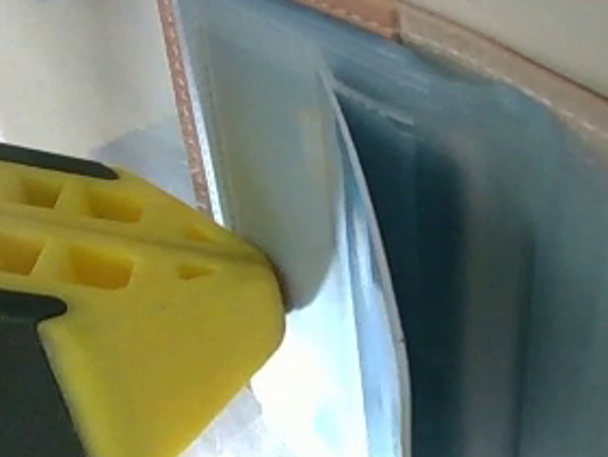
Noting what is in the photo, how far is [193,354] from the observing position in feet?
0.431

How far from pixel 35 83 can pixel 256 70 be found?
0.500 ft

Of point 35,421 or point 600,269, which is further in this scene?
point 35,421

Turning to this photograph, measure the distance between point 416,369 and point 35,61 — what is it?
16.9 centimetres

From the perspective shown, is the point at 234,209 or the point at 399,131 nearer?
the point at 399,131

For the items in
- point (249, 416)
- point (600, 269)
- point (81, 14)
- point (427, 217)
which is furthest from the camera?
point (249, 416)

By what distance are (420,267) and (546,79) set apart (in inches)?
1.48

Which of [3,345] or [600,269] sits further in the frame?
[3,345]

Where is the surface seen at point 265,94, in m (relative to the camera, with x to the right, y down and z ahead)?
(-0.006, -0.020, 0.131)

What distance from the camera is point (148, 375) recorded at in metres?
0.126

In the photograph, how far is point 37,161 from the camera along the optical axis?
0.507 ft

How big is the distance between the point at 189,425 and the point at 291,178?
0.042 m

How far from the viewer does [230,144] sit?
14.8cm

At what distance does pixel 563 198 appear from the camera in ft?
0.288

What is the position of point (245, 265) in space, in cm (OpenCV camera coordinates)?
(-0.9, 0.6, 14.0)

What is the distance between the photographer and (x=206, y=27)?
138mm

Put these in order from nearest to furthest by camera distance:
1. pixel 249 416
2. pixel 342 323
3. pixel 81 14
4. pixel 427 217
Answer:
pixel 427 217 → pixel 342 323 → pixel 81 14 → pixel 249 416

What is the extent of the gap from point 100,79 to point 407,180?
12.0 cm

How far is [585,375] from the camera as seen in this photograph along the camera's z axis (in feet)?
0.319

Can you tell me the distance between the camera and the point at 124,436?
0.125 m

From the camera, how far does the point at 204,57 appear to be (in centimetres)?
14.3

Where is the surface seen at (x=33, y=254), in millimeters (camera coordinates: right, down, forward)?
(-40, 4, 132)
